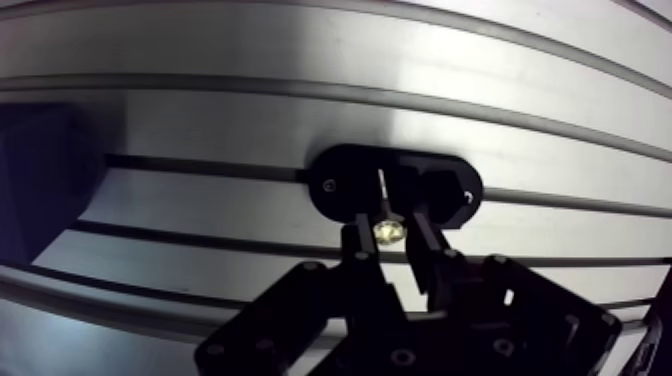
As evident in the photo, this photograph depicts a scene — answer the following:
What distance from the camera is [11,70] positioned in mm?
186

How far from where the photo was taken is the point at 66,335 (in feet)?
0.848

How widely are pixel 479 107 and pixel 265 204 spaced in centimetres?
14.1

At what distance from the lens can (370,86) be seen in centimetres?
20.1

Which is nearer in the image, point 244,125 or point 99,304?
point 244,125

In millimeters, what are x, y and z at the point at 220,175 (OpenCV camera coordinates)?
(-60, -10, 222)

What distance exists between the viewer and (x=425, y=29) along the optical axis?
18.9cm

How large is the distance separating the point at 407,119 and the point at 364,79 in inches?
1.31

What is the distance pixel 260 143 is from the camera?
213 millimetres

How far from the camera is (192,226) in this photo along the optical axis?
233mm

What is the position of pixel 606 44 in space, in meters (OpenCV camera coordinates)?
(0.188, -0.097, 0.188)

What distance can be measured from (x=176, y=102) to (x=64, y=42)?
0.287ft

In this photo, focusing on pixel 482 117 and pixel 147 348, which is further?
pixel 147 348

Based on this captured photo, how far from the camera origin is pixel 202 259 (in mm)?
243

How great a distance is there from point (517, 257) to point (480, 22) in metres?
0.164

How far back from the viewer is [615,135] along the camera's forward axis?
213mm

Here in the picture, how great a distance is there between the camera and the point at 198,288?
0.825ft

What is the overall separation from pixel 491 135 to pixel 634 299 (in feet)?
0.854

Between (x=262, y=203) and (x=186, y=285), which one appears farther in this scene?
(x=186, y=285)

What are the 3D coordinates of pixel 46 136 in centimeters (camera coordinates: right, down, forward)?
(-15.3, -3.1, 17.2)

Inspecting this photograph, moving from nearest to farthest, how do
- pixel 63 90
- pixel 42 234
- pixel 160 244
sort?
pixel 42 234 < pixel 63 90 < pixel 160 244

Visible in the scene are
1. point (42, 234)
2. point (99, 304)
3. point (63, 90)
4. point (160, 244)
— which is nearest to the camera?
point (42, 234)

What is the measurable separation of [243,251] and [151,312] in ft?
0.324
